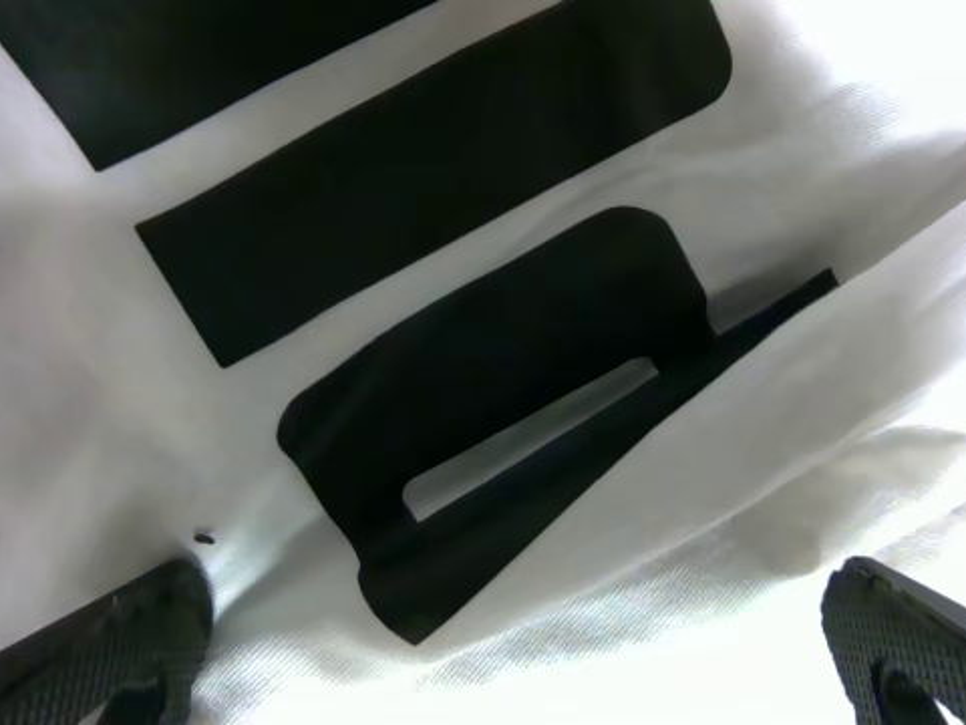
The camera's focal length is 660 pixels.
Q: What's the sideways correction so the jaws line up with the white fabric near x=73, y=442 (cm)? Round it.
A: Left by 6 centimetres
